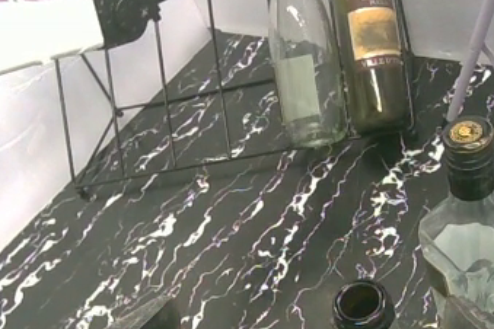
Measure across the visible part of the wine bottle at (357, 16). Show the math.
Physical span ~ 7.2 cm
Opposite edges: (337, 19), (395, 11)
Span in pixels = sqrt((395 - 337)**2 + (19 - 11)**2) = 59 px
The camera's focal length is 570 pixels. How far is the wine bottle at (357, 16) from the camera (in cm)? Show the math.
Distance = focal length * physical span / span in pixels = 570 * 7.2 / 59 = 69.6 cm
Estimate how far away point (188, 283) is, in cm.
69.4
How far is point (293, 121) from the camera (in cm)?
73.7
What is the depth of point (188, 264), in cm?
71.3
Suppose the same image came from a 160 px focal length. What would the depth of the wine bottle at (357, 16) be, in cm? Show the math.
Distance = focal length * physical span / span in pixels = 160 * 7.2 / 59 = 19.5 cm
